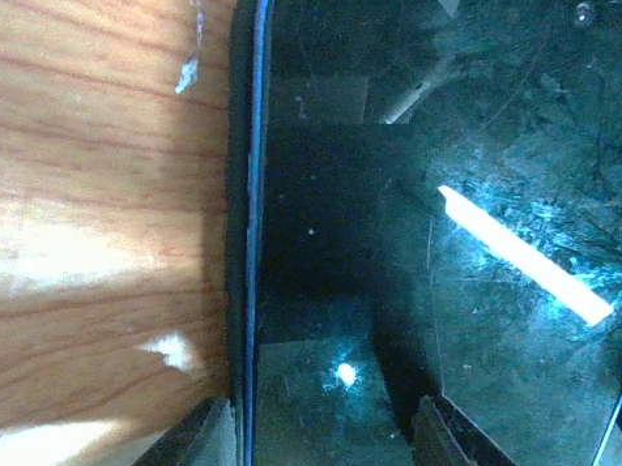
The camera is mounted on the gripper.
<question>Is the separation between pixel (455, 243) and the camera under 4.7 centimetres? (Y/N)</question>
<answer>N</answer>
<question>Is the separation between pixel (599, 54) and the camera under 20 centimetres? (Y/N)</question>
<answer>Y</answer>
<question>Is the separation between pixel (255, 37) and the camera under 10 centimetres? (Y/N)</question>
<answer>Y</answer>
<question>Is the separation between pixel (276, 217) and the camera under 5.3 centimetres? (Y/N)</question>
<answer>N</answer>
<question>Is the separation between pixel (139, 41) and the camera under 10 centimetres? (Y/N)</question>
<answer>Y</answer>
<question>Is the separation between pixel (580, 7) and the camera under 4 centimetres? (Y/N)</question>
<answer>N</answer>
